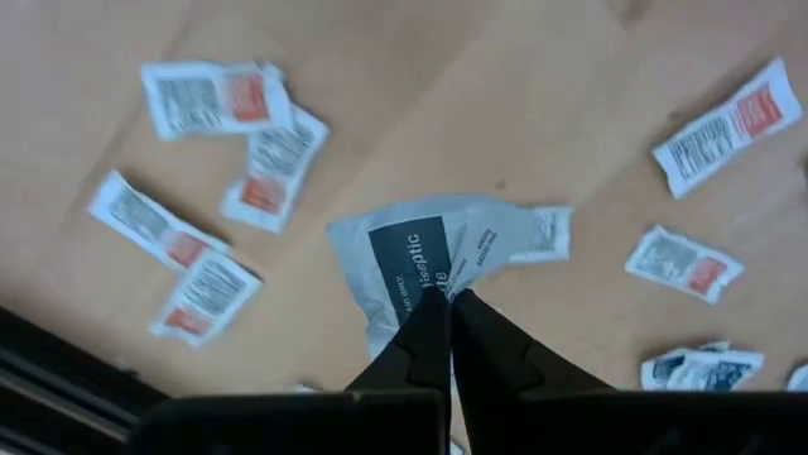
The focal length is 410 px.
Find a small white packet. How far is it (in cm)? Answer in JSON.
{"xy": [211, 99], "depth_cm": 17.3}
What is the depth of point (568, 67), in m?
0.175
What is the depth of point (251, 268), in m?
0.210
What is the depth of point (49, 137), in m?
0.179
